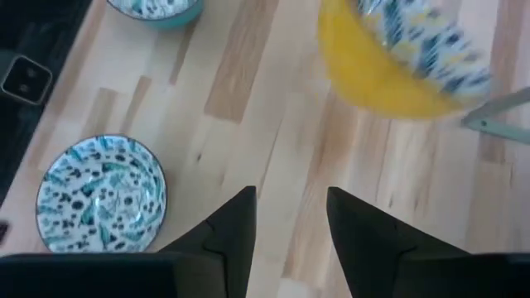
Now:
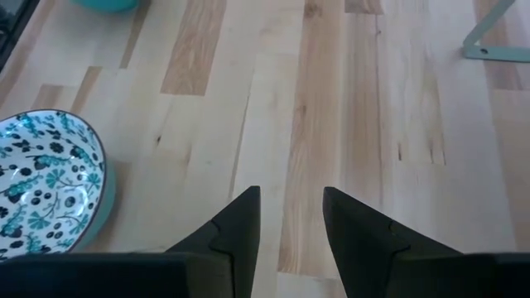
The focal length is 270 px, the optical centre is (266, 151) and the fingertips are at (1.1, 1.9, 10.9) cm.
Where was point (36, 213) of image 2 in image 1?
[102, 206]
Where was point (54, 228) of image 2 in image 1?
[117, 221]
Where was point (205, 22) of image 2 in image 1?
[248, 49]
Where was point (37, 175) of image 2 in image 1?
[103, 177]
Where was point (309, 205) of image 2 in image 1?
[312, 234]
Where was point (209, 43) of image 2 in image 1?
[249, 72]
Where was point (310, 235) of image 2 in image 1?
[310, 254]
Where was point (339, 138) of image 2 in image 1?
[347, 179]
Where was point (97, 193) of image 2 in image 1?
[150, 198]
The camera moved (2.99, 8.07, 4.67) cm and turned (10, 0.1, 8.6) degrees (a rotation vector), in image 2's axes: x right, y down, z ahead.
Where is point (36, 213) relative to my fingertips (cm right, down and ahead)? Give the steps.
Same point in image 1: (102, 206)
Lens distortion: small
Corrected for the turn = (102, 206) rotated by (-10, -0.1, -8.6) degrees = (106, 284)
Disparity in y = 284 - 213 = 71 px
Pixels from centre = 284 - 151 = 133 px
Depth = (focal length * move down - pixels from centre * move ahead) / disparity = (270 * 8.07 - 133 * 4.67) / 71 = (2178.9 - 621.11) / 71 = 1557.79 / 71 = 21.9 cm
Right of the camera ≈ -18.9 cm
Down from the camera ≈ 5.1 cm
From the fingertips = (right, down, depth) - fingertips = (-18.9, 5.1, 21.9) - (1.1, 1.9, 10.9) = (-20.0, 3.2, 11.0) cm
Is that point where the fingertips would close? no
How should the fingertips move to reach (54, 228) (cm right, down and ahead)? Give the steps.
Same point in image 1: (117, 221)
Lens distortion: small
Corrected for the turn = (117, 221) rotated by (-10, -0.1, -8.6) degrees = (122, 298)
Disparity in y = 298 - 228 = 70 px
Pixels from centre = 298 - 151 = 147 px
Depth = (focal length * move down - pixels from centre * move ahead) / disparity = (270 * 8.07 - 147 * 4.67) / 70 = (2178.9 - 686.49) / 70 = 1492.41 / 70 = 21.3 cm
Right of the camera ≈ -17.0 cm
Down from the camera ≈ 6.2 cm
From the fingertips = (right, down, depth) - fingertips = (-17.0, 6.2, 21.3) - (1.1, 1.9, 10.9) = (-18.1, 4.3, 10.4) cm
Is that point where the fingertips would close? no
